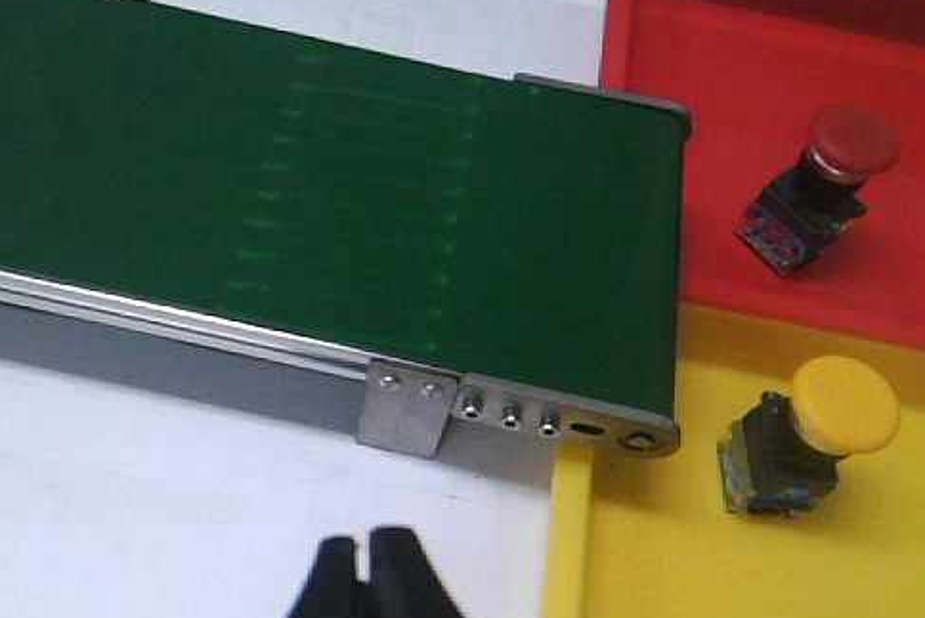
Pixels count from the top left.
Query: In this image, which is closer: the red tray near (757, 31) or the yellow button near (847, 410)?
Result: The yellow button.
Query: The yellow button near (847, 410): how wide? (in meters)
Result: It's about 0.036 m across.
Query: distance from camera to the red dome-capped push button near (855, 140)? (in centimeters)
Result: It's roughly 39.3 cm from the lens.
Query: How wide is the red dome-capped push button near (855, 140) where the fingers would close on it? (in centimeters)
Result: Approximately 3.7 cm.
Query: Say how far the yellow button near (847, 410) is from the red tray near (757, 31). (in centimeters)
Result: Just about 29.6 cm.
